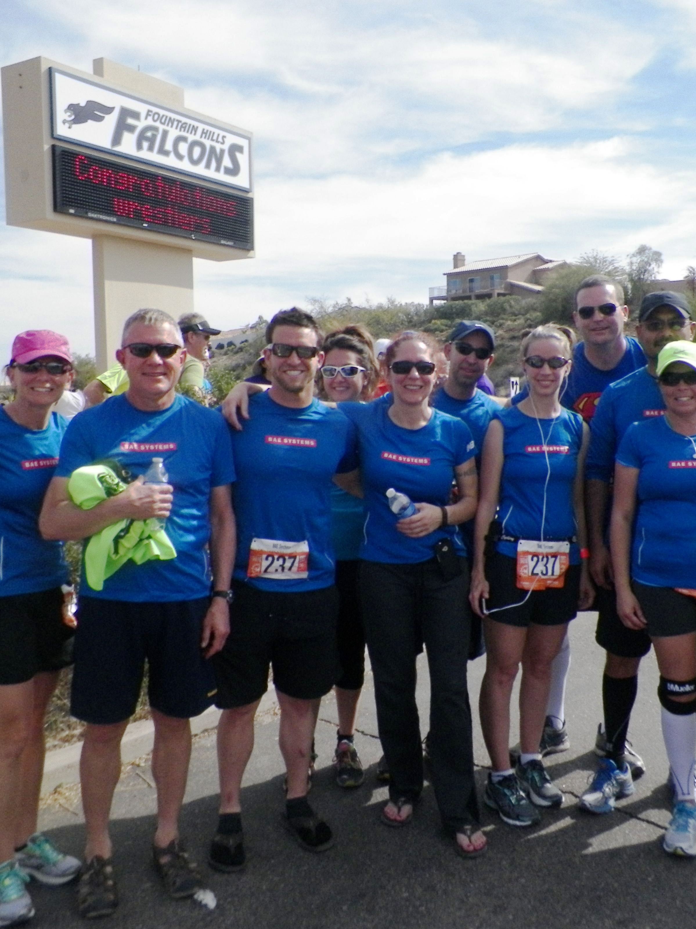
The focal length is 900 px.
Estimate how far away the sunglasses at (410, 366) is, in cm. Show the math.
Edges: (388, 367), (435, 368)
Actual size across the view ≈ 14.9 cm
Size in pixels = √((435 − 388)² + (368 − 367)²) = 47 px
Distance = focal length × actual size / size in pixels = 900 × 14.9 / 47 = 285.3 cm
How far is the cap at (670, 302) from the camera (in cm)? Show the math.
Edges: (637, 313), (691, 309)
Actual size across the view ≈ 18.6 cm
Size in pixels = √((691 − 637)² + (313 − 309)²) = 54 px
Distance = focal length × actual size / size in pixels = 900 × 18.6 / 54 = 310.0 cm
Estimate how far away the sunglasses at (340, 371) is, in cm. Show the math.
Edges: (320, 371), (366, 370)
Actual size across the view ≈ 16.9 cm
Size in pixels = √((366 − 320)² + (371 − 370)²) = 46 px
Distance = focal length × actual size / size in pixels = 900 × 16.9 / 46 = 330.7 cm
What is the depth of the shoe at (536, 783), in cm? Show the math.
Edges: (526, 761), (556, 808)
Actual size across the view ≈ 20.2 cm
Size in pixels = √((556 − 526)² + (808 − 761)²) = 56 px
Distance = focal length × actual size / size in pixels = 900 × 20.2 / 56 = 324.6 cm
